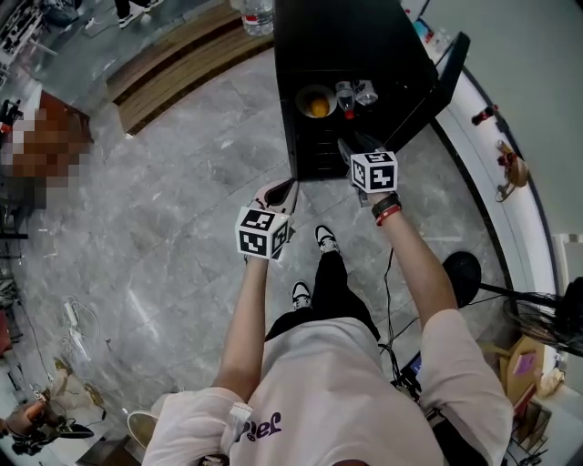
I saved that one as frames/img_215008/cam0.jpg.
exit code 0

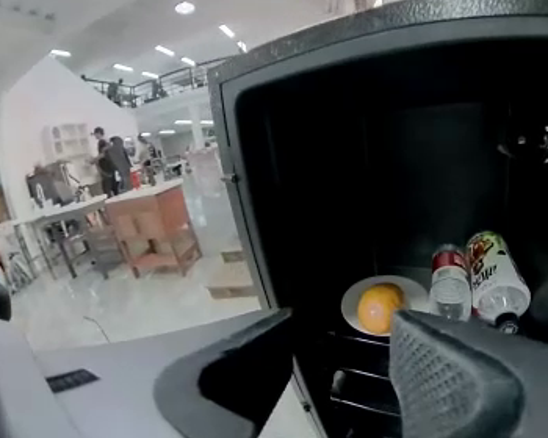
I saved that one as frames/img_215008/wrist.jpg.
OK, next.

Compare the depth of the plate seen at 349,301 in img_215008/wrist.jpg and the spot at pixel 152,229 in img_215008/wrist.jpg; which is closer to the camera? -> the plate seen at 349,301 in img_215008/wrist.jpg
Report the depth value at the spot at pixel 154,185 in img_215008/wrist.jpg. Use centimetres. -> ~226 cm
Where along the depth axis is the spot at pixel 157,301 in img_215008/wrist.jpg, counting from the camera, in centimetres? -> ~194 cm
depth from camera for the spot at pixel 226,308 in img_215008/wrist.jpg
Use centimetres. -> ~167 cm
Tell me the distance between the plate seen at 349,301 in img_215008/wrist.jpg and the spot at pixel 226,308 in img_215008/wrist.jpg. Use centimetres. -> ~144 cm
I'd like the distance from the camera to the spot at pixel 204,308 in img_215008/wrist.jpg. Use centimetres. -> ~173 cm
